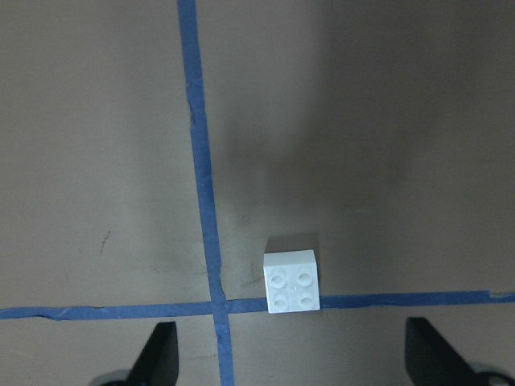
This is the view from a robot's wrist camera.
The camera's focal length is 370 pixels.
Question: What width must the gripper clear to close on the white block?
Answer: 3.1 cm

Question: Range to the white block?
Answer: 22.2 cm

